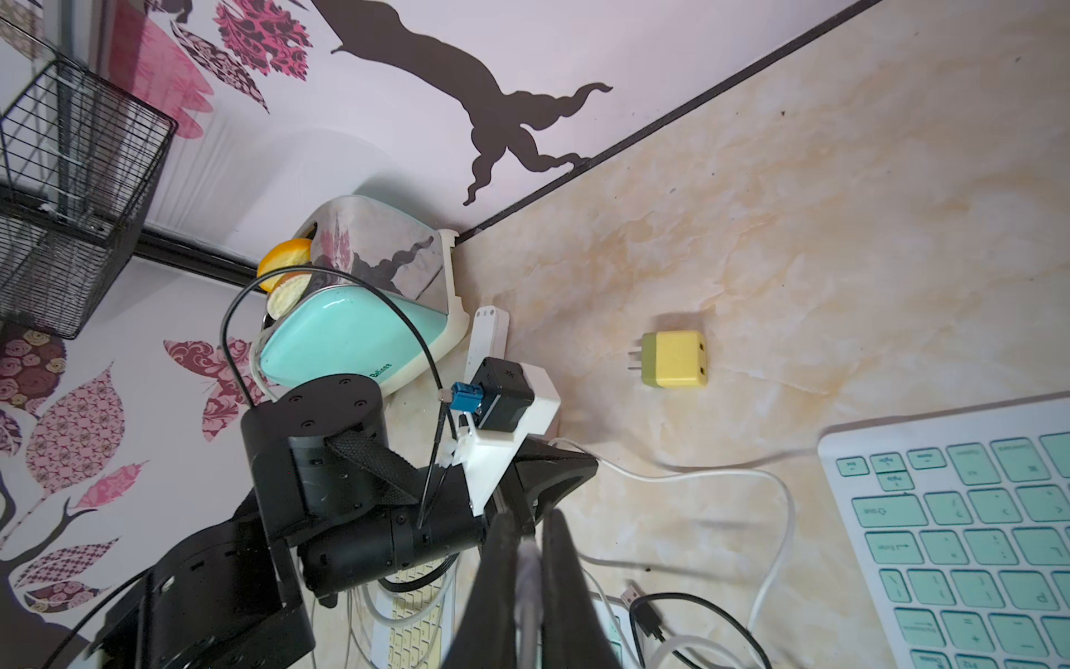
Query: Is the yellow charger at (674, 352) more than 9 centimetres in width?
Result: no
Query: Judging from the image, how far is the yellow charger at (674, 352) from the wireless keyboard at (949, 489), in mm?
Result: about 162 millimetres
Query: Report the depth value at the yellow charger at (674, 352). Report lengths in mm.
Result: about 304 millimetres
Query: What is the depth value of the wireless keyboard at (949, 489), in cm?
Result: about 20.8 centimetres
